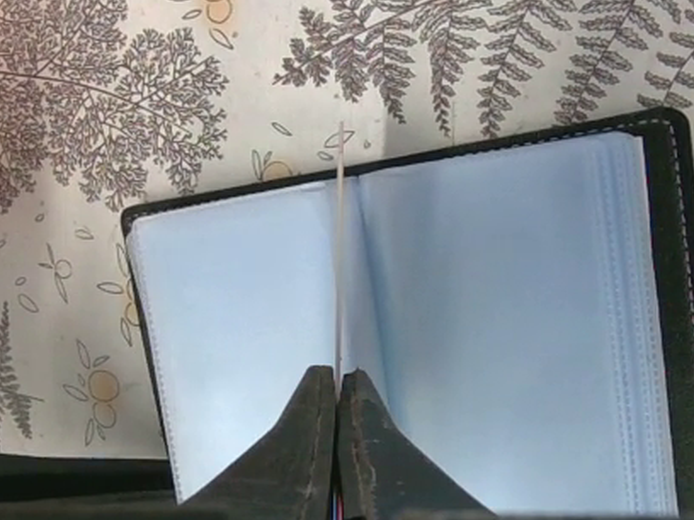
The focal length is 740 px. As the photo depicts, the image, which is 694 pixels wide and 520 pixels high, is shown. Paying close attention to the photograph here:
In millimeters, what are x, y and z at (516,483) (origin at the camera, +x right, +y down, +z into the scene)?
(44, 58, 189)

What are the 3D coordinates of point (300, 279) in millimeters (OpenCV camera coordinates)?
(-12, 5, 195)

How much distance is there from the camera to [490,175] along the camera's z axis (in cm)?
18.6

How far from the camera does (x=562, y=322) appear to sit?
0.182 m

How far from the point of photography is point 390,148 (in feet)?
0.660

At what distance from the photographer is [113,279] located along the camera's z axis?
239mm

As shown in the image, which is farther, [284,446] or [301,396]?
[301,396]

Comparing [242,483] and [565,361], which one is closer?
[242,483]

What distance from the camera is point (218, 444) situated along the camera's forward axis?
0.671ft

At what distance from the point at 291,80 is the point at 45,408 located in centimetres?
14.4

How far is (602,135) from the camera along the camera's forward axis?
0.177 meters

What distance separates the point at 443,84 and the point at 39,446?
0.610ft

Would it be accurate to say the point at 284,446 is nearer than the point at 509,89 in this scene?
Yes

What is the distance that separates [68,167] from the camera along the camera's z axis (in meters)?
0.243

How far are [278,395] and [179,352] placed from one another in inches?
1.22

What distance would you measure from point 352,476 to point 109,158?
17.7 cm

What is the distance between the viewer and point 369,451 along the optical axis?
0.098 meters

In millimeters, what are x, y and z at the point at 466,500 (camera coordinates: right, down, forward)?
(13, 27, 81)

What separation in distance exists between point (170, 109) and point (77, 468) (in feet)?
0.359

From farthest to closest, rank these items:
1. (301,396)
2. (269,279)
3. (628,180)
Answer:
(269,279) > (628,180) > (301,396)

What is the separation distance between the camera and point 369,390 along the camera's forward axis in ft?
0.420

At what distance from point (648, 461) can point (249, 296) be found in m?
0.110

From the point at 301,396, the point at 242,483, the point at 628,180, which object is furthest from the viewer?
the point at 628,180
